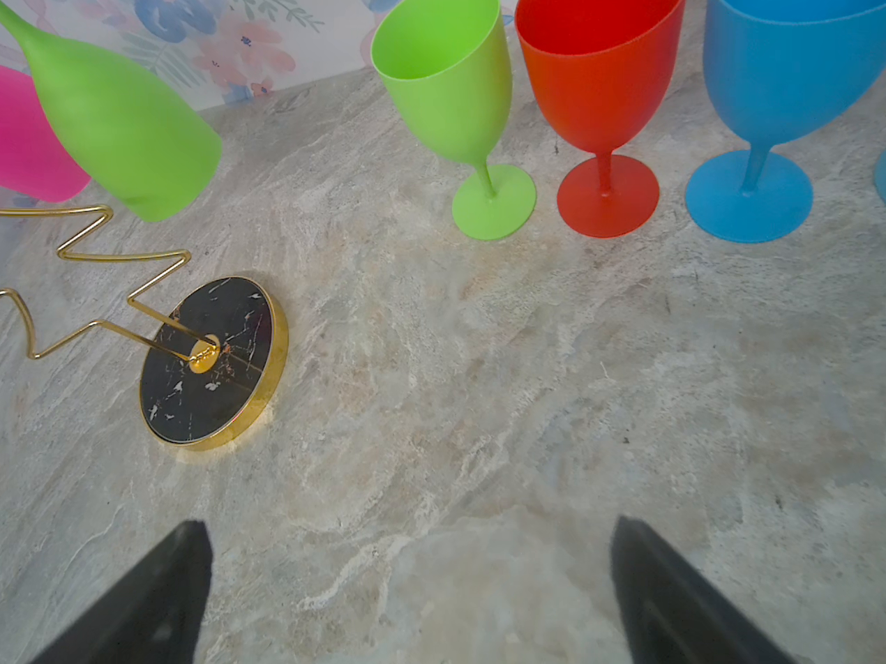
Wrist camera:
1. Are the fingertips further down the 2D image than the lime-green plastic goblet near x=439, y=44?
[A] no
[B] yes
B
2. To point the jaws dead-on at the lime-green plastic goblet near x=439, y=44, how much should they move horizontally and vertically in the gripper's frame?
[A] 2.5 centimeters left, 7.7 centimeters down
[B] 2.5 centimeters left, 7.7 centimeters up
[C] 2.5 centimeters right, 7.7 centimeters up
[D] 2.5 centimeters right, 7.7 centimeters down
C
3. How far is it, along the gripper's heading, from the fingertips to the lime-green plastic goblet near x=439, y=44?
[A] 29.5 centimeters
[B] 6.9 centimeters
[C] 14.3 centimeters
A
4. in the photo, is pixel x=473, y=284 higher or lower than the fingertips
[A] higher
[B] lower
A
